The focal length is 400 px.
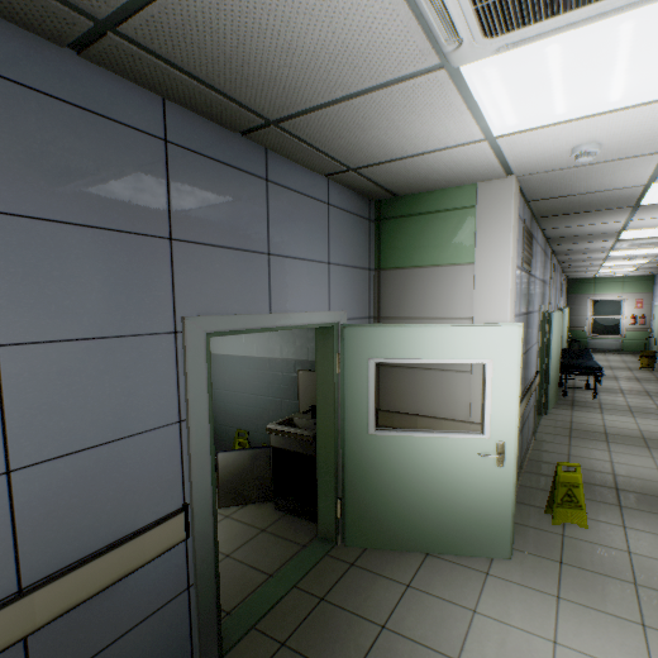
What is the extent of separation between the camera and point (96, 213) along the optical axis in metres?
1.75

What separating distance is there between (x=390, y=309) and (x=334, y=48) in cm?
272

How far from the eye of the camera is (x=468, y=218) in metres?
3.80

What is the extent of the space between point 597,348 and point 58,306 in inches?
837

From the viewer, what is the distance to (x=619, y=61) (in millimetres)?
1949

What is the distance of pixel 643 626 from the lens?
2.84 metres

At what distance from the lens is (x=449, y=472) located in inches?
139

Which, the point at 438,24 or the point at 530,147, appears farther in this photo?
the point at 530,147

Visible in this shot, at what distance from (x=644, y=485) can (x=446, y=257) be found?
3.97m

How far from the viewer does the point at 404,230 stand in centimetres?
411

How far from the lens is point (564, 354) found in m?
10.9

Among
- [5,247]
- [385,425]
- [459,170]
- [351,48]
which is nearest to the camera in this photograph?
[5,247]

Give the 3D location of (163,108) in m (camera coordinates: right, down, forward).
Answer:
(-0.84, -1.11, 2.06)

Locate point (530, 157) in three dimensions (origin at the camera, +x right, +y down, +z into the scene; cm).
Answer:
(146, -124, 314)

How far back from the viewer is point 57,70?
1619 mm

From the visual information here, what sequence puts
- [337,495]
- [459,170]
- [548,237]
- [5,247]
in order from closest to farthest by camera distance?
[5,247] < [459,170] < [337,495] < [548,237]

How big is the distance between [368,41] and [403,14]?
0.18 meters

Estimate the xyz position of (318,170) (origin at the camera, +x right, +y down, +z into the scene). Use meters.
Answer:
(-0.10, -1.23, 3.23)

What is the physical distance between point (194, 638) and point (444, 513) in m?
2.24

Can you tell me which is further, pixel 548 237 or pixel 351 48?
pixel 548 237

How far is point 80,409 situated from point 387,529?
114 inches

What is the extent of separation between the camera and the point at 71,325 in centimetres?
165

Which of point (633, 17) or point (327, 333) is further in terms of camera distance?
point (327, 333)
